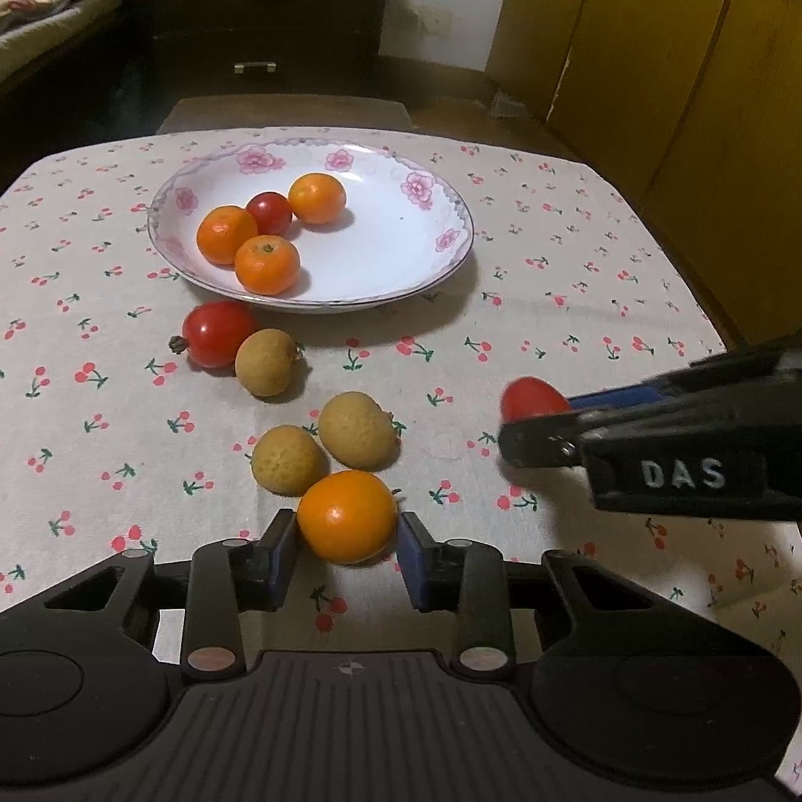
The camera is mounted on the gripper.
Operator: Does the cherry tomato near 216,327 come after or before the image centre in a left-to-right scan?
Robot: before
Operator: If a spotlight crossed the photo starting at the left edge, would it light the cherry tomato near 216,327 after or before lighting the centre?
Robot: before
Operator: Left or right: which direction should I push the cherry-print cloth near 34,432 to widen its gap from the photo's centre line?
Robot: left
